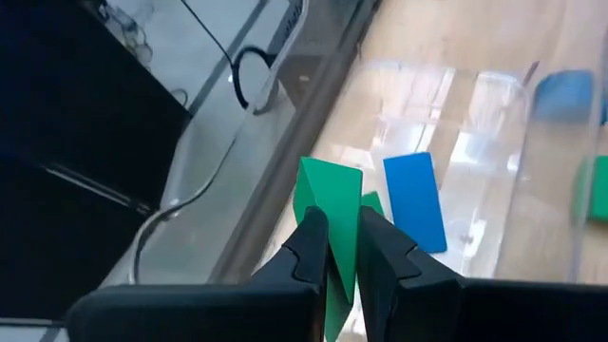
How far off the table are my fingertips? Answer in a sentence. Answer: The tool tip's height over the table is 9.7cm.
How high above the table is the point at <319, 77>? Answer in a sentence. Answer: The point at <319, 77> is 1.5cm above the table.
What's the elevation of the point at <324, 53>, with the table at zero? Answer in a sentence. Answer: Relative to the table, the height of the point at <324, 53> is 2.2cm.
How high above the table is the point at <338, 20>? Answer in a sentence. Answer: The point at <338, 20> is 2.8cm above the table.
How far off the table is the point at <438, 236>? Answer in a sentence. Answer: The point at <438, 236> is 0.0cm above the table.
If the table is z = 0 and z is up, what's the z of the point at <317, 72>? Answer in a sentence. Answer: Measured up from the table, the point at <317, 72> is at 1.8cm.
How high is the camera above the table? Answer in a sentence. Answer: The camera is 20.0cm above the table.
